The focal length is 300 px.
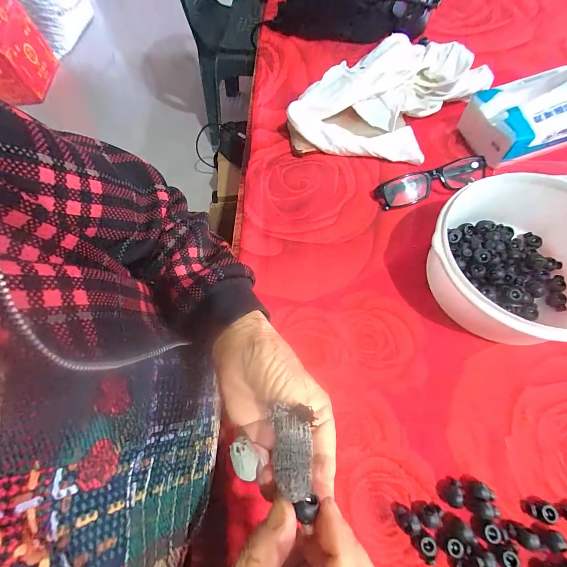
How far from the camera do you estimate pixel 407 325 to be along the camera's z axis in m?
0.319

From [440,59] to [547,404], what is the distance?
444mm

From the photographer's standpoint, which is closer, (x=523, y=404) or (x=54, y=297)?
(x=54, y=297)

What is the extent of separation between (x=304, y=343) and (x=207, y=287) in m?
0.120

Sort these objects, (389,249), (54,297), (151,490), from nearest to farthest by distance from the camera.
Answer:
(54,297), (151,490), (389,249)

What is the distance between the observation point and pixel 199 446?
246mm

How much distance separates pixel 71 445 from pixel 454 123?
546mm

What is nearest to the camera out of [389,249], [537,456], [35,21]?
[537,456]

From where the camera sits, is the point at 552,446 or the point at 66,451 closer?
the point at 66,451

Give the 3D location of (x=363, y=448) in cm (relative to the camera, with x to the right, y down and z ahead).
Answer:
(7.3, 15.1, 27.4)

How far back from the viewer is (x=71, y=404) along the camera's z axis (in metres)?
0.155

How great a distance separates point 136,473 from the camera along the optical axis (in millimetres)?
193

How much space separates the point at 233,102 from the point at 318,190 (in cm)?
108.8

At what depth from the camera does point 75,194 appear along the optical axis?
0.638 feet

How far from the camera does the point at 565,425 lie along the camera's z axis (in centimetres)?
26.8

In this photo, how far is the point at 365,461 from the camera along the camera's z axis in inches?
10.59

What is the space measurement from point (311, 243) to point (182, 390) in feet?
0.725

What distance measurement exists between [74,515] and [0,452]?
54 mm

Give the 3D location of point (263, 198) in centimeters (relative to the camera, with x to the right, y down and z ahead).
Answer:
(-2.7, -11.1, 39.3)

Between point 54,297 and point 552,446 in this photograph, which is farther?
point 552,446

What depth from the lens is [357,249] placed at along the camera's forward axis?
14.23 inches

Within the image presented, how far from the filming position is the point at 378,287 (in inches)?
13.37

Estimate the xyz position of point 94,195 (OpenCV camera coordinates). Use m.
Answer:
(-0.129, -0.061, 0.206)
